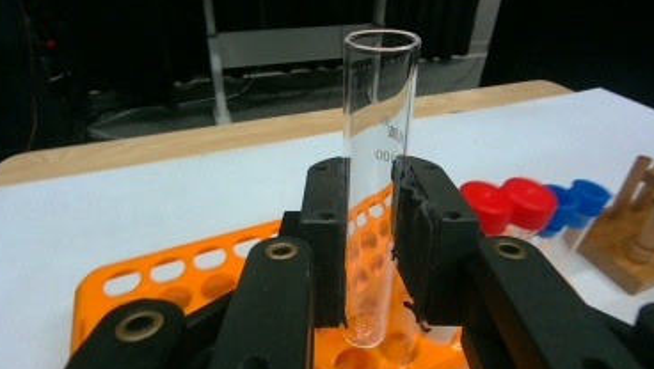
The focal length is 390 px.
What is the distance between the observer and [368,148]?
3.12 inches

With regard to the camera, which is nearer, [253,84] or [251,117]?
[251,117]

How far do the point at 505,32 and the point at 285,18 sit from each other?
1.04 meters

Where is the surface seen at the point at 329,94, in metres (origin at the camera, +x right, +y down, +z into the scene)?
(0.017, -0.484, 2.074)

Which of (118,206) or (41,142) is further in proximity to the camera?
(41,142)

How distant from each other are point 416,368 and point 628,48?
124.8cm

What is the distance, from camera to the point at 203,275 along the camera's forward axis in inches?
8.24

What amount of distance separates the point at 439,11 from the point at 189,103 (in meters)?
1.61

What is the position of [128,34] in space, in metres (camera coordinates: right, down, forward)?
(-0.776, -0.590, 1.514)

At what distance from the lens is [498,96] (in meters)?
0.60

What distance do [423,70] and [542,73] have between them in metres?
1.18

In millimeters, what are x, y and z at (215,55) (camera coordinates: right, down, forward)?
(-455, -531, 1588)

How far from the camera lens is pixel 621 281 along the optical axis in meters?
0.27

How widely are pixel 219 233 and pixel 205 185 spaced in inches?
2.65

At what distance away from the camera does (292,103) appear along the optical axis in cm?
196.0

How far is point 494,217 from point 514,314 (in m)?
0.09

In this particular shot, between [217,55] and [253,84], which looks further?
[253,84]

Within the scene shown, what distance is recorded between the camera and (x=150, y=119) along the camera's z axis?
5.867ft

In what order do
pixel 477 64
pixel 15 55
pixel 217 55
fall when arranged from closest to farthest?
pixel 15 55, pixel 217 55, pixel 477 64

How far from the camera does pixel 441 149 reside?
419mm

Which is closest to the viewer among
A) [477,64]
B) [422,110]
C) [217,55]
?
[422,110]

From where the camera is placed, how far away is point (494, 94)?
60.4 centimetres

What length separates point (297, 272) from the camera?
0.219 feet
